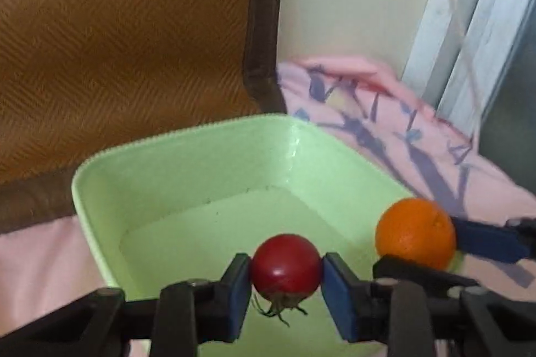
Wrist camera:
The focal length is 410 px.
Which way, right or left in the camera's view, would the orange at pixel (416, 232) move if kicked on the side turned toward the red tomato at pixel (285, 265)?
right
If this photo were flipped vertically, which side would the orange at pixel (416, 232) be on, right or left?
right
